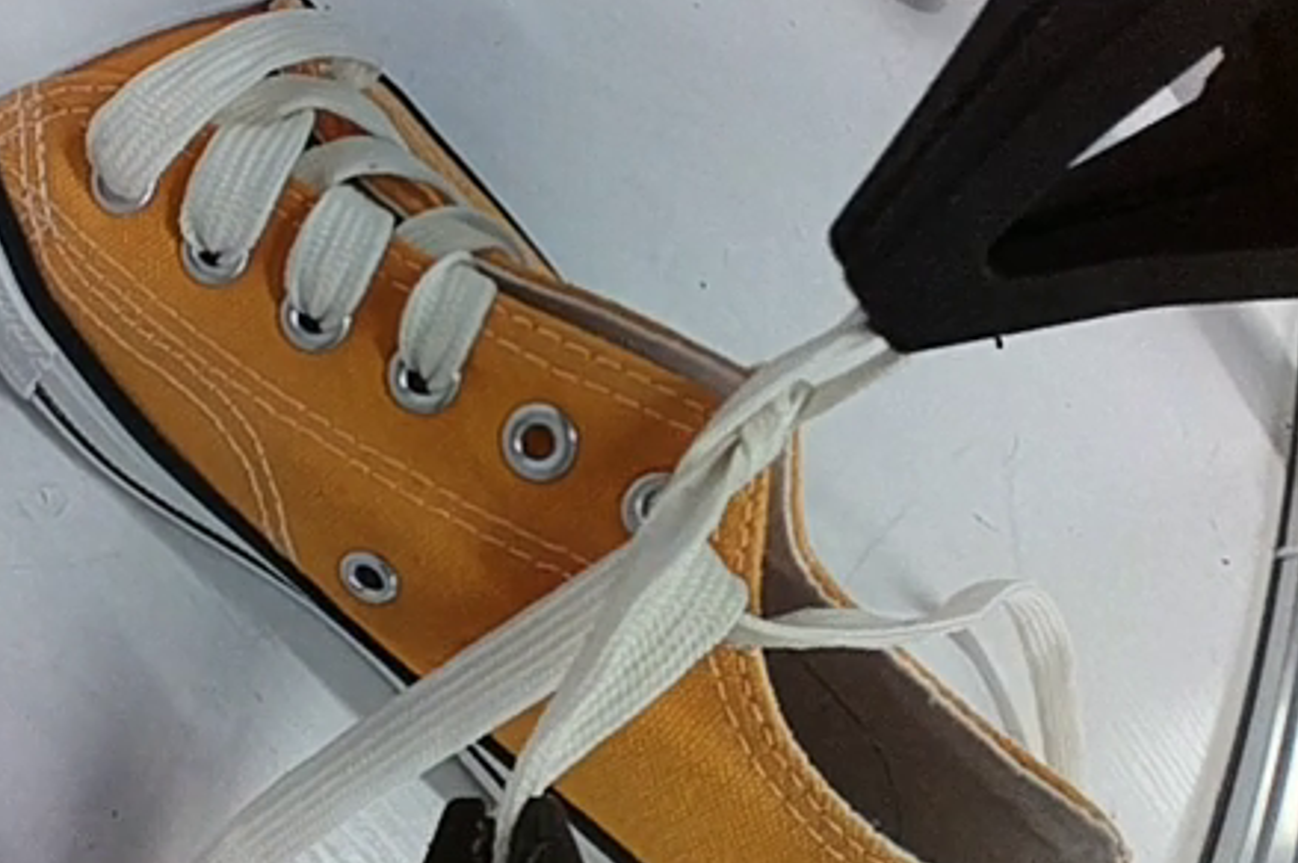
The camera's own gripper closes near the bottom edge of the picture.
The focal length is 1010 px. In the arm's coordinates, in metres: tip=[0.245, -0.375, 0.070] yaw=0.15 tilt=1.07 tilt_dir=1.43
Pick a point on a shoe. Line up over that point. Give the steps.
Shoe: pixel (214, 246)
Where the gripper would land: (324, 840)
Offset right in the image ≈ -0.037 m
Offset up in the image ≈ 0.071 m
Image right, in the arm's axes = (cos(yaw), sin(yaw)) = (cos(0.15), sin(0.15)) = (0.989, 0.149)
Image up, in the arm's axes = (-sin(yaw), cos(yaw)) = (-0.149, 0.989)
Move = offset right × image right + offset up × image up = -0.037 × (0.989, 0.149) + 0.071 × (-0.149, 0.989) = (-0.047, 0.065) m
New position = tip + move = (0.245, -0.375) + (-0.047, 0.065) = (0.198, -0.310) m
Length of the move = √((-0.047)² + 0.065²) = 0.080 m
Lined up before the move (within 0.02 m)? 0.080 ≥ 0.02, so no
